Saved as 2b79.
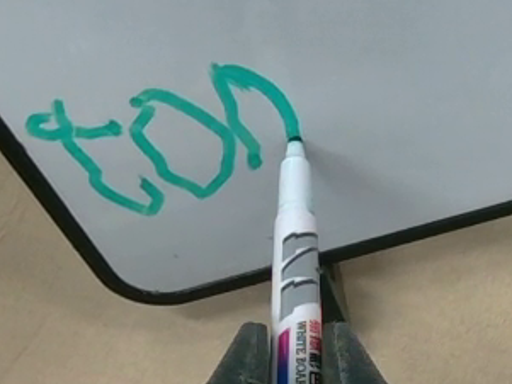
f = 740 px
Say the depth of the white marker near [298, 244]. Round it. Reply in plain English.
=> 17 centimeters from the camera.
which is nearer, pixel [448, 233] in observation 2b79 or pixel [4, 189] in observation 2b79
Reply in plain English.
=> Pixel [448, 233] in observation 2b79 sits closer.
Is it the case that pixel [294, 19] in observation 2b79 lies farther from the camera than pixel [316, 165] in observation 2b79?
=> No
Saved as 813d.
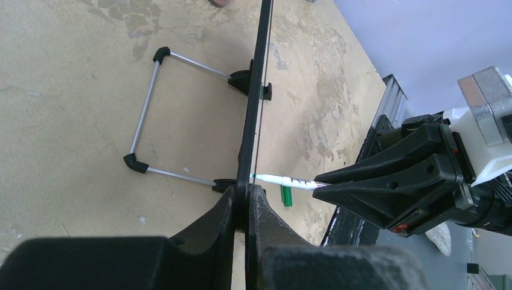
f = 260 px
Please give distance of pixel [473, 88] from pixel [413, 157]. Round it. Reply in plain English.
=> roughly 7 centimeters
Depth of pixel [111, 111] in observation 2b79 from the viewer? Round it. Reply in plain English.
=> 19 centimeters from the camera.
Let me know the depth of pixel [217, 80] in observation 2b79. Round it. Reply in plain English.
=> About 19 centimeters.
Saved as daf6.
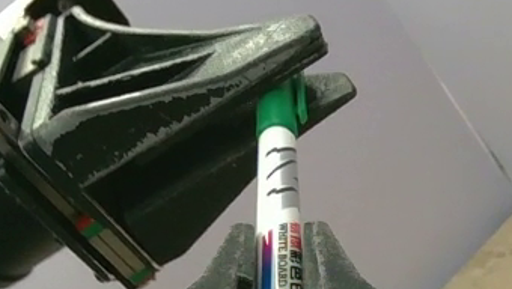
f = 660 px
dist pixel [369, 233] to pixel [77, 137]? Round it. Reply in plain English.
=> My estimate is 73 centimeters.
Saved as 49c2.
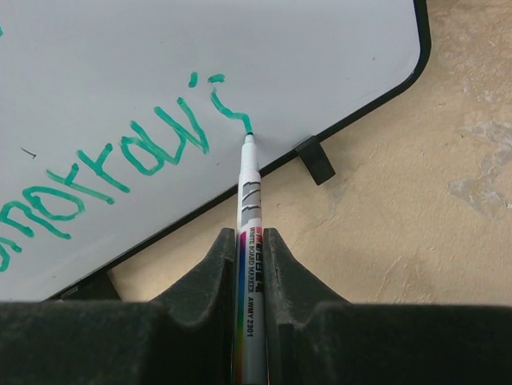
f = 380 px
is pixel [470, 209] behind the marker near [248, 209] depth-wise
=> Yes
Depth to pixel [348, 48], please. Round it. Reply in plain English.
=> Around 17 centimeters.
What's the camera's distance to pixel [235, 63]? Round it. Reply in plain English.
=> About 16 centimeters from the camera.
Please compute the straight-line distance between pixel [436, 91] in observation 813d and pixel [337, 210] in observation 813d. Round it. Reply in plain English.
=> About 54 centimeters, straight-line.
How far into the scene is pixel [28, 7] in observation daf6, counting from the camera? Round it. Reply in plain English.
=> Roughly 28 centimeters from the viewpoint.
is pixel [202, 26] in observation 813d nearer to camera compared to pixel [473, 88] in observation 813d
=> No
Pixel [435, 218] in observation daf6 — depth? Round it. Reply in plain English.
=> Pixel [435, 218] in observation daf6 sits about 90 centimeters away.
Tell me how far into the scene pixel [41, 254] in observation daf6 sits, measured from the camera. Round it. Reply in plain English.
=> Approximately 23 centimeters.
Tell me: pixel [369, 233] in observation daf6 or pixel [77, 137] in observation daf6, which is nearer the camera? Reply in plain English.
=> Going with pixel [77, 137] in observation daf6.
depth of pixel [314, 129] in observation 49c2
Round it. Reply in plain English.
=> Maybe 20 centimeters.
